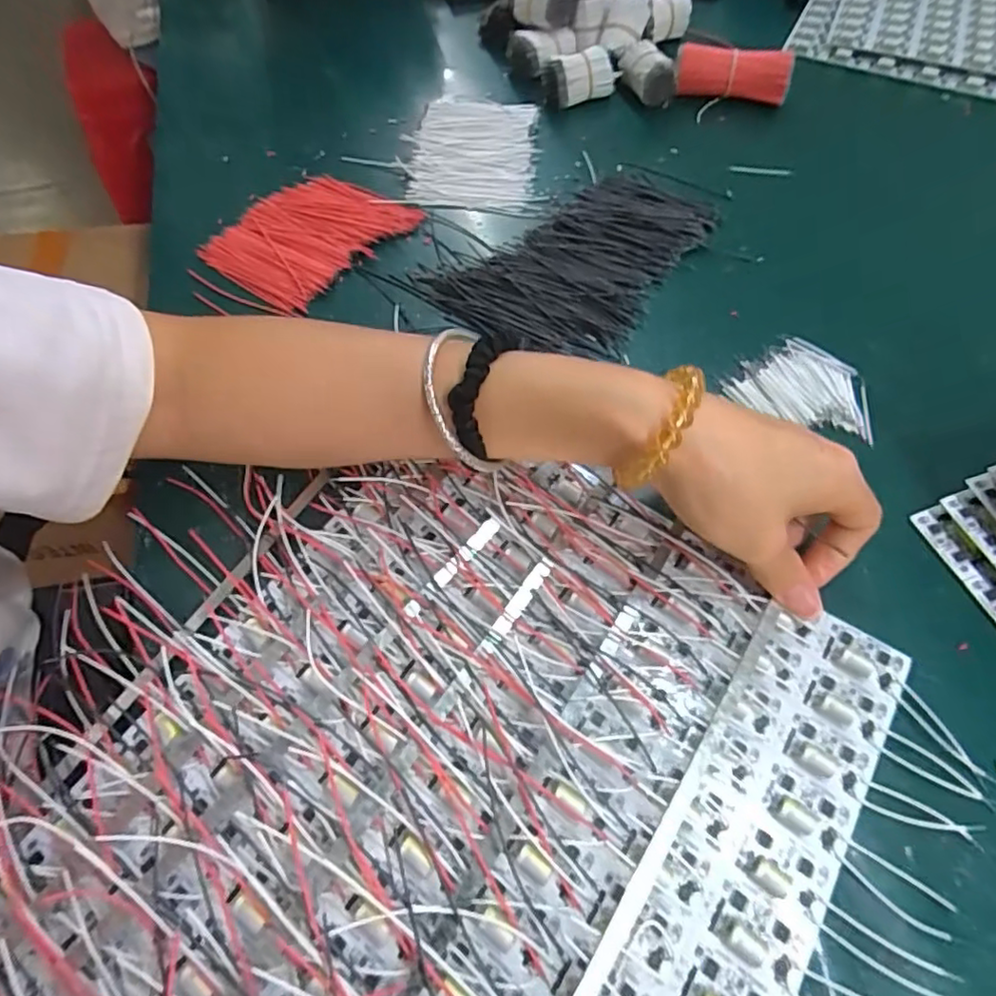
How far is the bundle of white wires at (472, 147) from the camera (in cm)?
46.6
